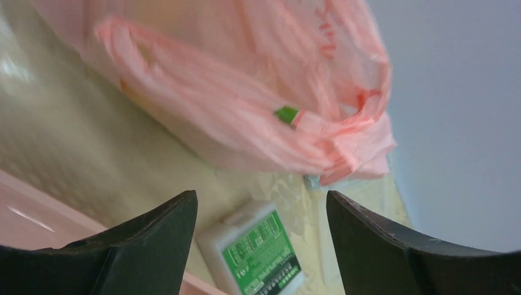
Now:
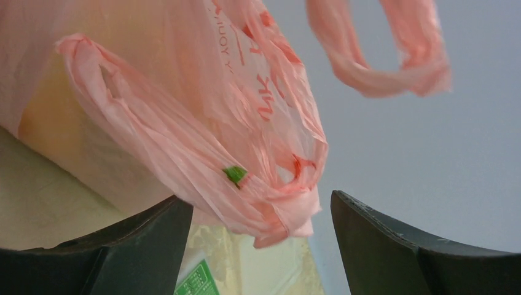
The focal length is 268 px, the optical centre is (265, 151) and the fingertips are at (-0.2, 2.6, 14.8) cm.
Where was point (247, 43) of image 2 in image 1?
out of view
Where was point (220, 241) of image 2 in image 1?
[299, 198]
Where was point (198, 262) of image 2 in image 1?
[268, 212]
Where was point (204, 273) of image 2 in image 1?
[276, 223]
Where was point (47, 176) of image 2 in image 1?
[143, 129]
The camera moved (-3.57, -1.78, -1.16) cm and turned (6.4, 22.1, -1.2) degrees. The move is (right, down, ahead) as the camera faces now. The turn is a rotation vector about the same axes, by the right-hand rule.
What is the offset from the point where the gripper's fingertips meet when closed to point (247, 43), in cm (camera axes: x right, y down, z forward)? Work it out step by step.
Match in image 1: out of view, so can't triangulate
Depth ≈ 14.0 cm
Right of the camera = (x - centre x) * depth / focal length = (247 - 265) * 14.0 / 268 = -0.9 cm
Down from the camera = (y - centre y) * depth / focal length = (43 - 151) * 14.0 / 268 = -5.6 cm
From the fingertips = (right, down, depth) - fingertips = (-0.9, -5.6, 14.0) - (-0.2, 2.6, 14.8) = (-0.7, -8.2, -0.8) cm
Between the fingers? no
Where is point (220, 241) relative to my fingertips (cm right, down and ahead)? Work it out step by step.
Match in image 1: (299, 198)
Lens distortion: small
Without the rotation = (299, 198) rotated by (-6.4, -22.1, 1.2) degrees = (192, 231)
Parallax in x = 192 - 220 = -28 px
Pixels from centre = 192 - 265 = -73 px
Depth = (focal length * move right - pixels from centre * move ahead) / parallax = (268 * (-3.57) - (-73) * (-1.16)) / (-28) = (-956.76 - 84.68) / (-28) = -1041.44 / (-28) = 37.2 cm
Right of the camera = (x - centre x) * depth / focal length = (220 - 265) * 37.2 / 268 = -6.2 cm
Down from the camera = (y - centre y) * depth / focal length = (241 - 151) * 37.2 / 268 = 12.5 cm
From the fingertips = (right, down, depth) - fingertips = (-6.2, 12.5, 37.2) - (-0.2, 2.6, 14.8) = (-6.0, 9.9, 22.4) cm
Between the fingers? no
